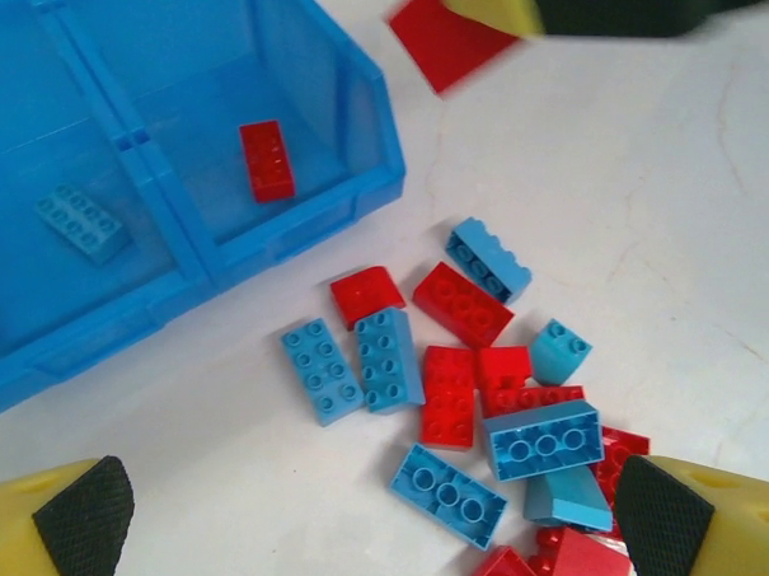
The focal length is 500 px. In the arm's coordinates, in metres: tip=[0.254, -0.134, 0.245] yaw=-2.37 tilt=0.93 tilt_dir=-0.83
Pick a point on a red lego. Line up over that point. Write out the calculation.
Red lego: at (445, 45)
Going straight down, the gripper lands at: (356, 532)
Gap right in the picture: about 0.025 m
Gap up in the picture: about 0.128 m
Picture right, in the arm's axes = (cos(yaw), sin(yaw)) = (cos(-2.37), sin(-2.37)) = (-0.717, -0.697)
Picture up, in the arm's axes = (-sin(yaw), cos(yaw)) = (0.697, -0.717)
Move = gap right * picture right + gap up * picture up = 0.025 * (-0.717, -0.697) + 0.128 * (0.697, -0.717) = (0.071, -0.109) m
Target = tip + move = (0.254, -0.134) + (0.071, -0.109) = (0.325, -0.243) m
Distance to move = sqrt(0.071^2 + (-0.109)^2) = 0.130 m
Already lined up (within 0.02 m)? 0.130 >= 0.02, so no
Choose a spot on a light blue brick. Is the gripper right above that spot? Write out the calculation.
Light blue brick: at (84, 224)
Going straight down, the gripper lands at: (356, 532)
Gap right in the picture: about -0.197 m
Gap up in the picture: about 0.200 m
Picture right, in the arm's axes = (cos(yaw), sin(yaw)) = (cos(-2.37), sin(-2.37)) = (-0.717, -0.697)
Picture up, in the arm's axes = (-sin(yaw), cos(yaw)) = (0.697, -0.717)
Move = gap right * picture right + gap up * picture up = -0.197 * (-0.717, -0.697) + 0.200 * (0.697, -0.717) = (0.281, -0.006) m
Target = tip + move = (0.254, -0.134) + (0.281, -0.006) = (0.535, -0.140) m
Distance to move = sqrt(0.281^2 + (-0.006)^2) = 0.281 m
Lined up (within 0.02 m)? 0.281 >= 0.02, so no
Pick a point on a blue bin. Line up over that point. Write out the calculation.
Blue bin: at (375, 134)
Going straight down, the gripper lands at: (356, 532)
Gap right in the picture: about 0.012 m
Gap up in the picture: about 0.248 m
Picture right, in the arm's axes = (cos(yaw), sin(yaw)) = (cos(-2.37), sin(-2.37)) = (-0.717, -0.697)
Picture up, in the arm's axes = (-sin(yaw), cos(yaw)) = (0.697, -0.717)
Move = gap right * picture right + gap up * picture up = 0.012 * (-0.717, -0.697) + 0.248 * (0.697, -0.717) = (0.164, -0.186) m
Target = tip + move = (0.254, -0.134) + (0.164, -0.186) = (0.418, -0.320) m
Distance to move = sqrt(0.164^2 + (-0.186)^2) = 0.248 m
Already lined up (within 0.02 m)? 0.248 >= 0.02, so no
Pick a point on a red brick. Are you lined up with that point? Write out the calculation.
Red brick: at (267, 162)
Going straight down, the gripper lands at: (356, 532)
Gap right in the picture: about -0.069 m
Gap up in the picture: about 0.257 m
Picture right, in the arm's axes = (cos(yaw), sin(yaw)) = (cos(-2.37), sin(-2.37)) = (-0.717, -0.697)
Picture up, in the arm's axes = (-sin(yaw), cos(yaw)) = (0.697, -0.717)
Move = gap right * picture right + gap up * picture up = -0.069 * (-0.717, -0.697) + 0.257 * (0.697, -0.717) = (0.229, -0.136) m
Target = tip + move = (0.254, -0.134) + (0.229, -0.136) = (0.483, -0.270) m
Distance to move = sqrt(0.229^2 + (-0.136)^2) = 0.266 m
Lined up (within 0.02 m)? 0.266 >= 0.02, so no
